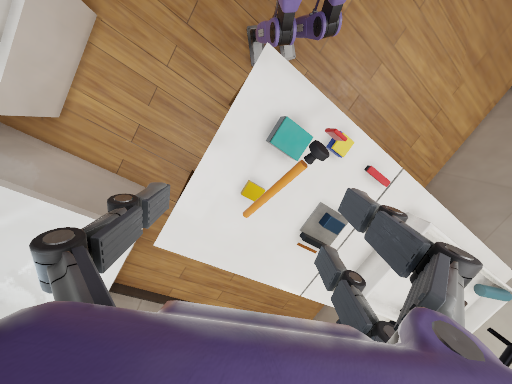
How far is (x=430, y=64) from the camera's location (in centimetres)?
144.7

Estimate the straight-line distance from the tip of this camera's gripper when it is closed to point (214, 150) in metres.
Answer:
0.416

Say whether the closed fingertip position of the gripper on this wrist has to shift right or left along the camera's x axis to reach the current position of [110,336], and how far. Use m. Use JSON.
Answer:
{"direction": "left", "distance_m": 0.016}

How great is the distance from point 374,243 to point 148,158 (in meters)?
1.429

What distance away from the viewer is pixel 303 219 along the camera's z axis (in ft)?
2.198

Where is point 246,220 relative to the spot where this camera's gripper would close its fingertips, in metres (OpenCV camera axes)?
(-0.030, 0.080, 0.476)

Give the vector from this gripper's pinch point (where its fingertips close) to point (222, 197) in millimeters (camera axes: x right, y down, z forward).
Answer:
(-102, 1, 430)

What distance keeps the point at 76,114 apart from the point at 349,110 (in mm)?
1839

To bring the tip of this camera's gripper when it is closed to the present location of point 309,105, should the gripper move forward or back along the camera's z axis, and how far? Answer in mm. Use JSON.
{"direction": "forward", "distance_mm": 388}

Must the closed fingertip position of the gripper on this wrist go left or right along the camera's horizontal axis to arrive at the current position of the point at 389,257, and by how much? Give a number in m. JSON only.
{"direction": "right", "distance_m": 0.069}

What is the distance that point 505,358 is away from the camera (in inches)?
27.39

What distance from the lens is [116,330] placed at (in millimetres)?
24

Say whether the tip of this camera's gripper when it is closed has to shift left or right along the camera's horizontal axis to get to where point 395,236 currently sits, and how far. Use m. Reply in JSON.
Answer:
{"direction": "right", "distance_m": 0.072}

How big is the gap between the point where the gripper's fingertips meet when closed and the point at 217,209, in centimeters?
45.8

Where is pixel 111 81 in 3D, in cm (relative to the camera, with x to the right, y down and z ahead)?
(-84.5, -64.6, 107.6)

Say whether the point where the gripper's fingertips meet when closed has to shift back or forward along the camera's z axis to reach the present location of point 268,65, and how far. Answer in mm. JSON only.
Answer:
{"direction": "forward", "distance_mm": 332}

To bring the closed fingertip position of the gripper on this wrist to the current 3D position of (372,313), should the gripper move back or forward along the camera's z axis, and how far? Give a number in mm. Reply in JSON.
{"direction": "back", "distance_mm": 40}

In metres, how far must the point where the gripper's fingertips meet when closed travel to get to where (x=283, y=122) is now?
0.401

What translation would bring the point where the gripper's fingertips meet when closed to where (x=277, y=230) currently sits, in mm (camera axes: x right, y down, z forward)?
(80, 122, 517)

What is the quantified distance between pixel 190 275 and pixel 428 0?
9.113 feet
